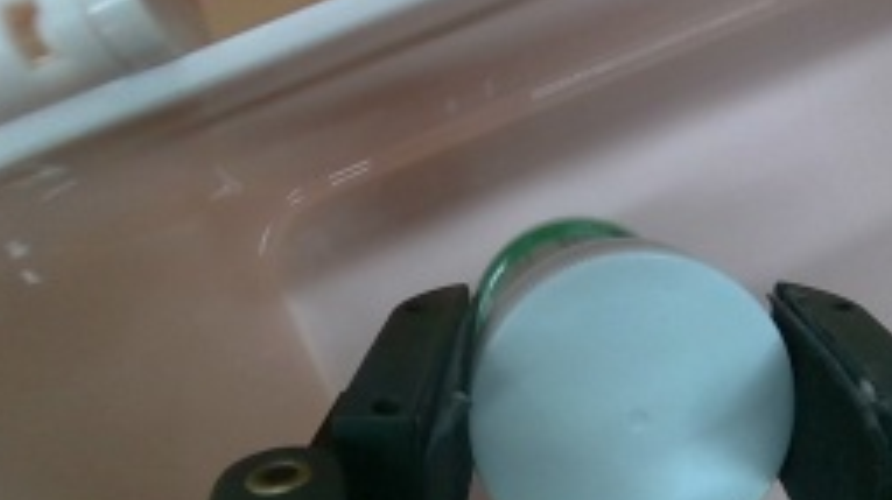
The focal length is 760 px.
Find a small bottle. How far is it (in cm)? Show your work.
Position in the image: (634, 400)
Edges: (475, 387), (793, 406)
Size in pixels = sqrt((793 - 475)^2 + (406 - 387)^2) = 319 px
Physical size: about 3.9 cm
Distance = focal length * physical size / size in pixels = 760 * 3.9 / 319 = 9.3 cm
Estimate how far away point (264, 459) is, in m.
0.071
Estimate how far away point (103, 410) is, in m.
0.104
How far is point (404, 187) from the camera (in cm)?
18.7
